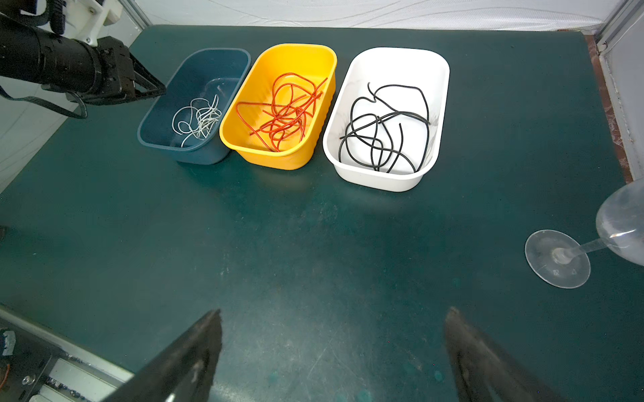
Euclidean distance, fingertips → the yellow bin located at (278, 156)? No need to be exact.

11 in

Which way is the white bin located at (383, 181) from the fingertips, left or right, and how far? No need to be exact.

right: 3 in

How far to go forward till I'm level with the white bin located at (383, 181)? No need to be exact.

9 in

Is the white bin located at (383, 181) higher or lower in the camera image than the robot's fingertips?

higher

